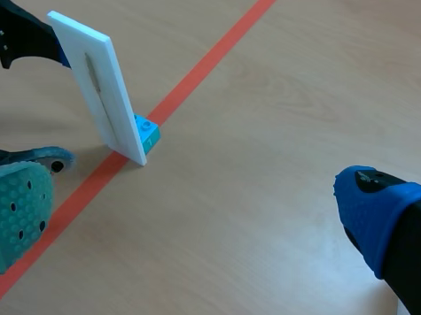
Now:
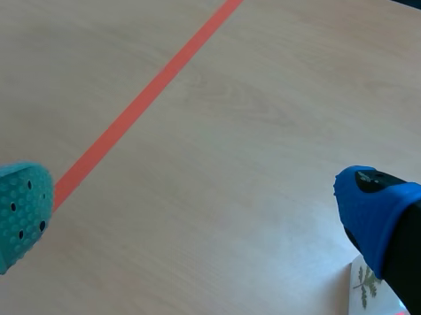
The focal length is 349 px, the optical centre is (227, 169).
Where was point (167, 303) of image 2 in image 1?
[205, 300]
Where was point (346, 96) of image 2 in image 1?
[395, 93]
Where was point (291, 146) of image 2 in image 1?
[336, 143]
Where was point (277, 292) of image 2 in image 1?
[320, 296]
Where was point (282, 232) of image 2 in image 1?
[325, 233]
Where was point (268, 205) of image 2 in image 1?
[312, 205]
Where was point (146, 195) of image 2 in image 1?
[185, 187]
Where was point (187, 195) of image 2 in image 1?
[227, 190]
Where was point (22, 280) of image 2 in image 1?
[60, 268]
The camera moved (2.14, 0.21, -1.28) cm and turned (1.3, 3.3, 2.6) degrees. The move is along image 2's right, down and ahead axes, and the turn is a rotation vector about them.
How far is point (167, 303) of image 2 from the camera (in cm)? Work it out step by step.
In image 1: (205, 300)
Lens distortion: small
Without the rotation = (205, 300) rotated by (-1.3, -3.3, -2.6) degrees = (191, 311)
Disparity in x = 191 − 167 = 24 px
Pixels from centre = 191 − 227 = -36 px
Depth = (focal length × move right − pixels from centre × move ahead) ÷ disparity = (349 × 2.14 − (-36) × (-1.28)) ÷ 24 = (746.86 − 46.08) ÷ 24 = 700.78 ÷ 24 = 29.2 cm
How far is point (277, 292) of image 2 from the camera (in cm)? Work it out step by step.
In image 1: (320, 296)
Lens distortion: small
Without the rotation = (320, 296) rotated by (-1.3, -3.3, -2.6) degrees = (305, 299)
Disparity in x = 305 − 277 = 28 px
Pixels from centre = 305 − 227 = 78 px
Depth = (focal length × move right − pixels from centre × move ahead) ÷ disparity = (349 × 2.14 − 78 × (-1.28)) ÷ 28 = (746.86 − (-99.84)) ÷ 28 = 846.7 ÷ 28 = 30.2 cm
